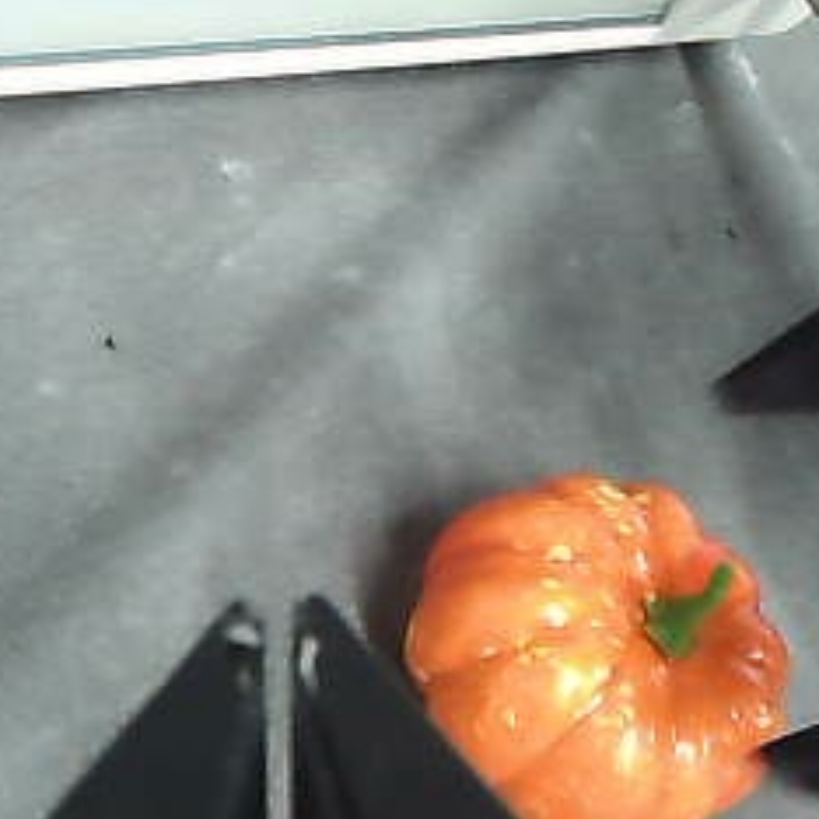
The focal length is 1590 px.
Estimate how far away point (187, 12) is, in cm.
38.4
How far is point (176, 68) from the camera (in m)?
0.399
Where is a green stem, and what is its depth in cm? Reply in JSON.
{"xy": [670, 617], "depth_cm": 34.3}
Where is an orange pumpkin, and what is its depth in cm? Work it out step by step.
Location: (593, 649)
Edges: (469, 508), (733, 802)
Size in pixels = √((733 - 469)² + (802 - 508)²) = 395 px
Real size ≈ 8.1 cm
Distance from the camera = focal length × real size / size in pixels = 1590 × 8.1 / 395 = 32.6 cm
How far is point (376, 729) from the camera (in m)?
0.096
